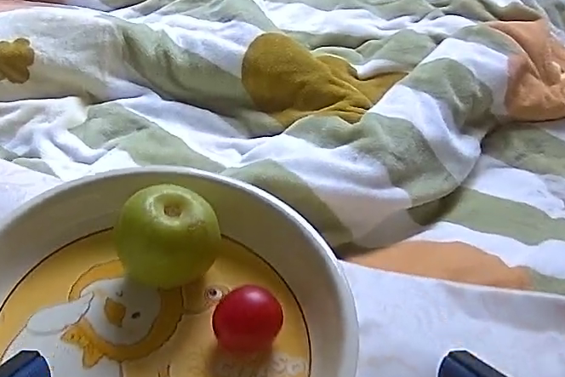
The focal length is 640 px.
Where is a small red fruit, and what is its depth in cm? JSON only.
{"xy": [247, 317], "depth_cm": 28.2}
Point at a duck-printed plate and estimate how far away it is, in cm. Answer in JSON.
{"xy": [341, 331], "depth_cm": 27.2}
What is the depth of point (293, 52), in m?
0.695
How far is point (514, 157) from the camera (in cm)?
67.1
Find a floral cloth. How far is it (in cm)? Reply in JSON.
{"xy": [445, 331], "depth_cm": 31.3}
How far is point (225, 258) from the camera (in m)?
0.331
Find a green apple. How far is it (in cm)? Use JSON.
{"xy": [168, 234], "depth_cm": 29.0}
